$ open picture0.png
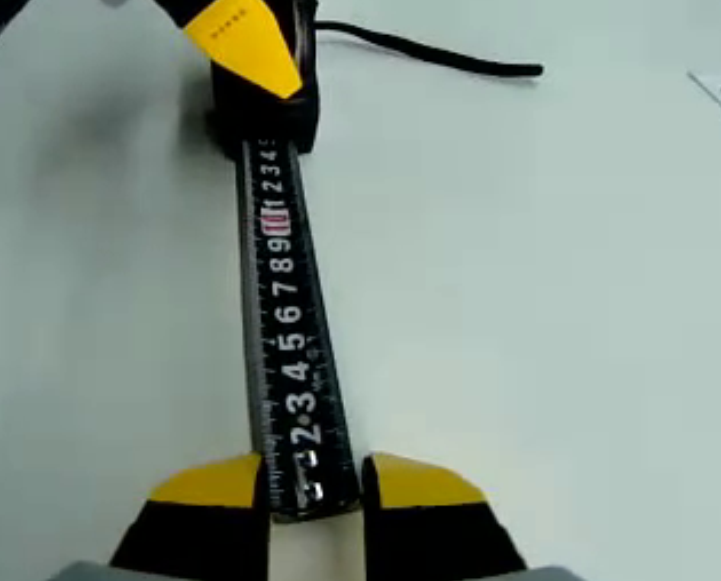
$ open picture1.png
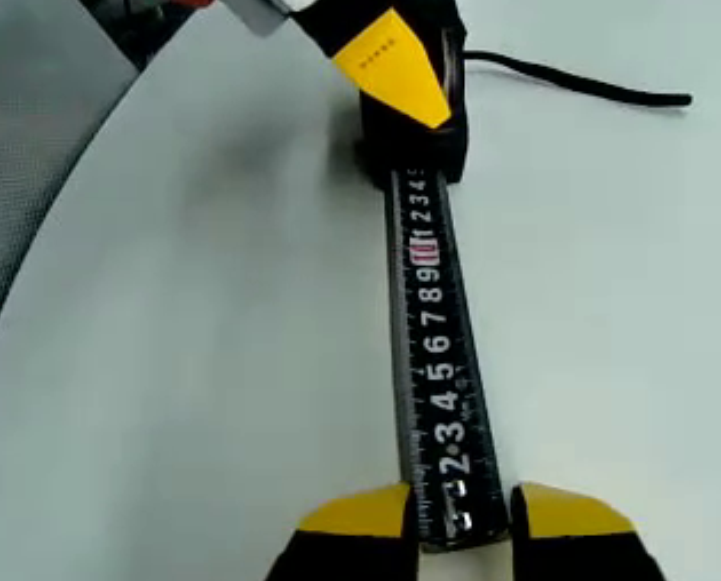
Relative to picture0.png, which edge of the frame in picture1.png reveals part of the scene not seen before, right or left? Left.
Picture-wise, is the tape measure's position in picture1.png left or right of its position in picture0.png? Right.
